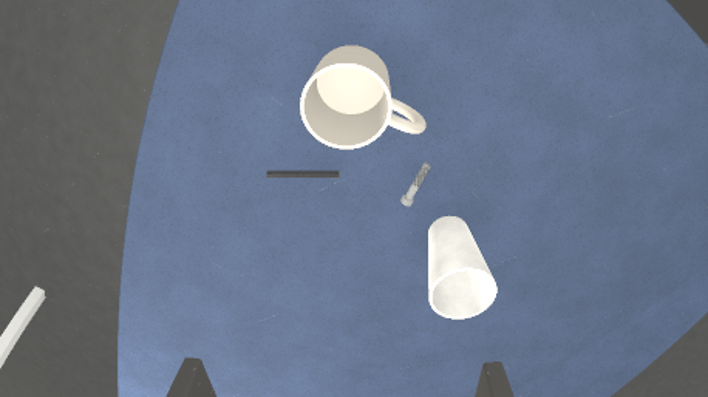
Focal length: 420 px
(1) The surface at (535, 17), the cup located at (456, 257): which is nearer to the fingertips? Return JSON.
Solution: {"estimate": "cup located at (456, 257)"}
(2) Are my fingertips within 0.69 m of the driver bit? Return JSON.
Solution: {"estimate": true}
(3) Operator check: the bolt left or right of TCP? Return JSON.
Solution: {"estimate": "right"}
